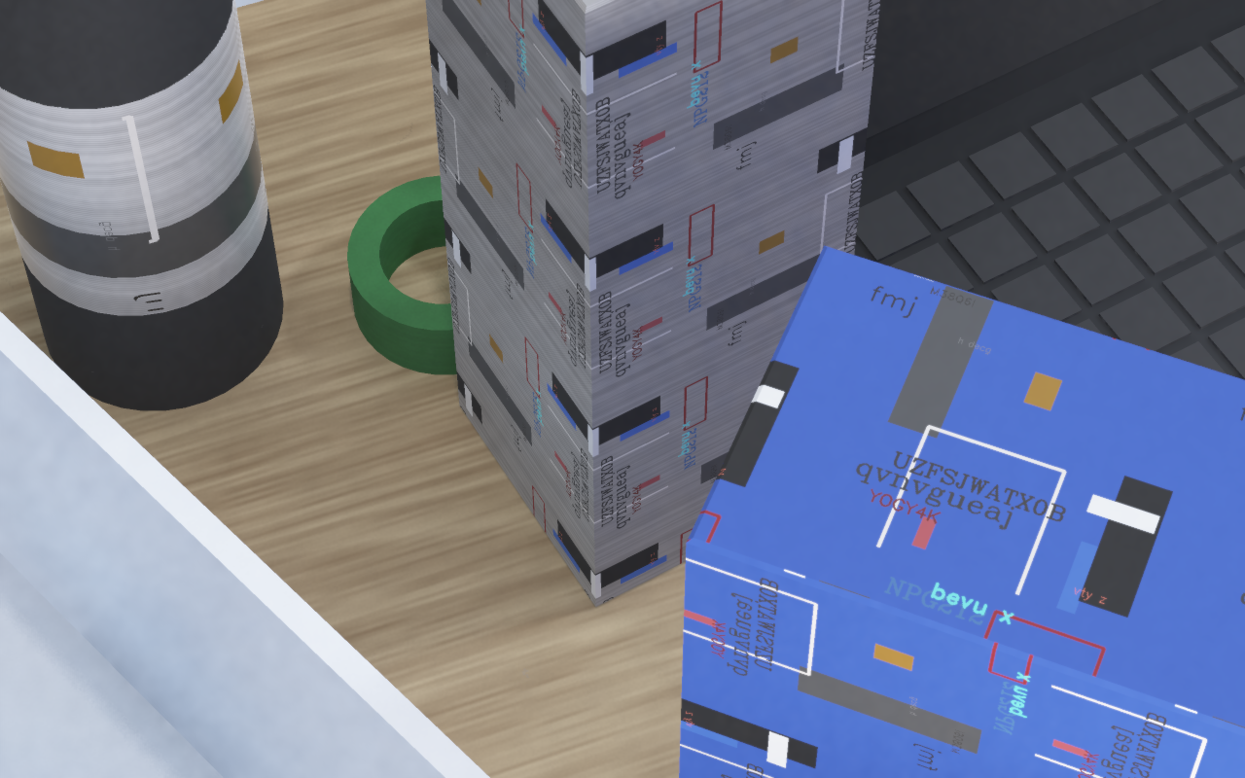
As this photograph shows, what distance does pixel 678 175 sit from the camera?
0.579m

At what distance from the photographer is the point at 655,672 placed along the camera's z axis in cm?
68.7

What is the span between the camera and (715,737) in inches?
19.63

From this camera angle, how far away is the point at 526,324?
64.4 cm

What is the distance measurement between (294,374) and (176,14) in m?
0.135

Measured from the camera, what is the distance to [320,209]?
0.764 metres

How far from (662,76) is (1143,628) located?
16.0 centimetres

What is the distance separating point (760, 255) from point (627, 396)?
43 mm

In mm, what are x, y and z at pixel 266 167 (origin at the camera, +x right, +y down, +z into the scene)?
(-92, -57, 772)

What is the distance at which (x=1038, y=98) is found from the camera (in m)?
0.769

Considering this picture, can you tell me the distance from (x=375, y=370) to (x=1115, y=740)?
0.323 metres

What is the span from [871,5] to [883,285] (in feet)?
0.359

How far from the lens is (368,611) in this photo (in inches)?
27.43

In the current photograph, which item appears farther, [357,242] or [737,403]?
[357,242]

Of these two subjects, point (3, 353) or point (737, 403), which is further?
point (737, 403)

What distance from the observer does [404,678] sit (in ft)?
2.253

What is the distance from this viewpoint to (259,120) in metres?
0.781

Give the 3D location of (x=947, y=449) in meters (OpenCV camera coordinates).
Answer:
(0.050, 0.009, 0.460)

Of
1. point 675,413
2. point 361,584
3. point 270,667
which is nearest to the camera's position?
point 270,667

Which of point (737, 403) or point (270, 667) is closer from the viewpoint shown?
point (270, 667)

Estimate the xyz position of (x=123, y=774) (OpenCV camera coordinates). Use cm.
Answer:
(-11.2, 8.7, 66.9)

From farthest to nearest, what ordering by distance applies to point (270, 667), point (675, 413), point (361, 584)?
point (361, 584) > point (675, 413) > point (270, 667)

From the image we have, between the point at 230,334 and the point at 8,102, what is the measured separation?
0.320 ft
